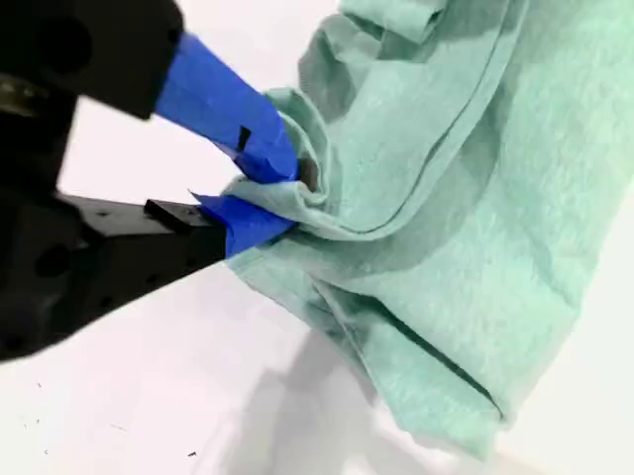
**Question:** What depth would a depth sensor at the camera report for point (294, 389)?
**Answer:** 18.9 centimetres

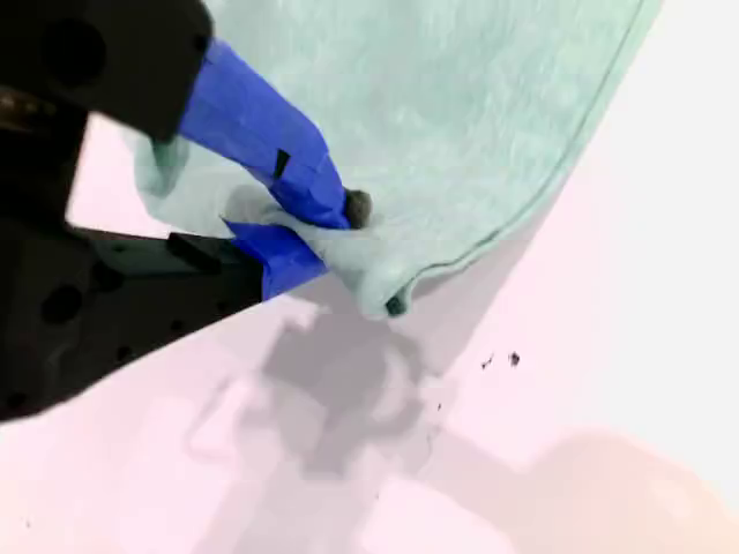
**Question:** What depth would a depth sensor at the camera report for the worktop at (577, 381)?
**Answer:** 11.7 centimetres

